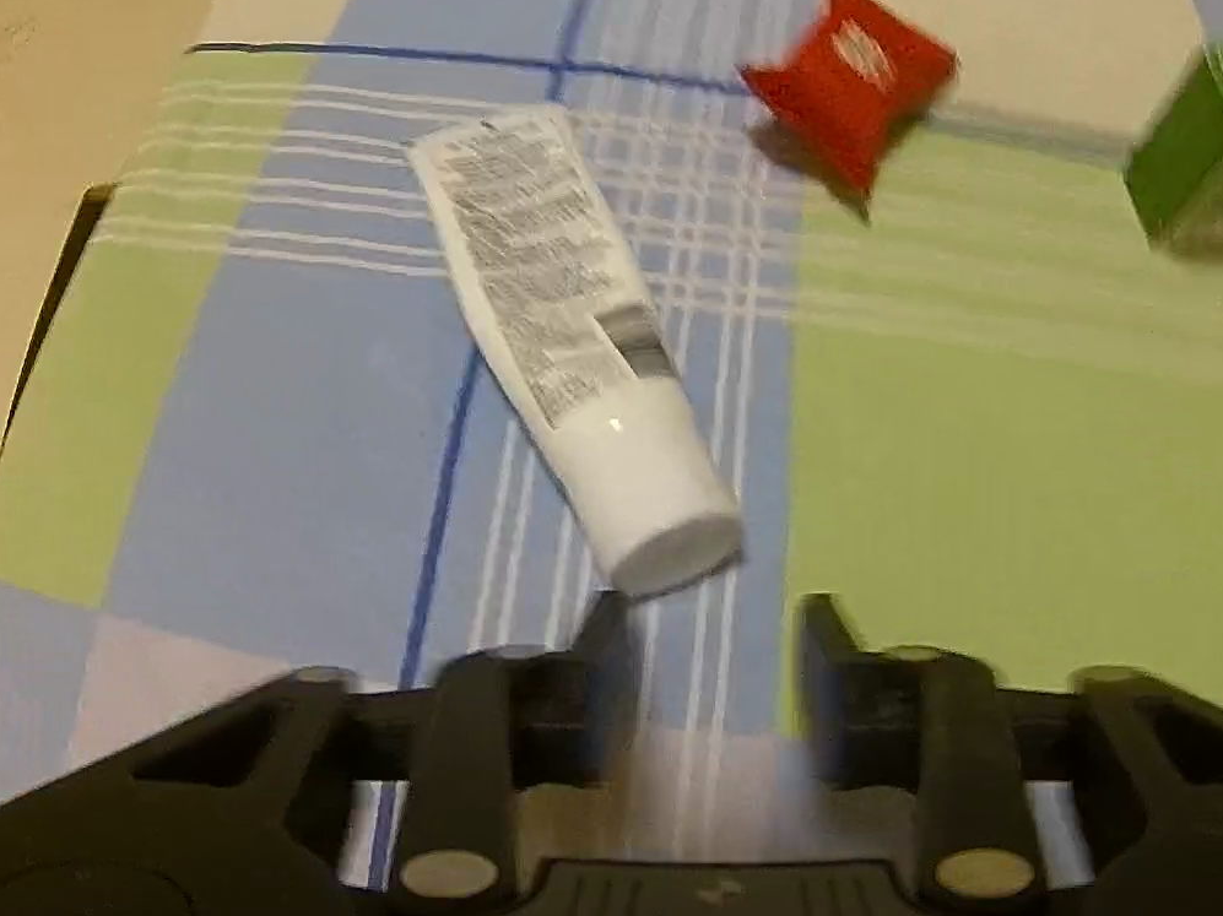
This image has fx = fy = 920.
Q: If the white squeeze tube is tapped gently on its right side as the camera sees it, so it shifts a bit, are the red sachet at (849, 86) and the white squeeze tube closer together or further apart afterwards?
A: further apart
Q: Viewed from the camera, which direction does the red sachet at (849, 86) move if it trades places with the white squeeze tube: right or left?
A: left
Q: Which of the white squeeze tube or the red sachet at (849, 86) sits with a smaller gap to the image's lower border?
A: the white squeeze tube
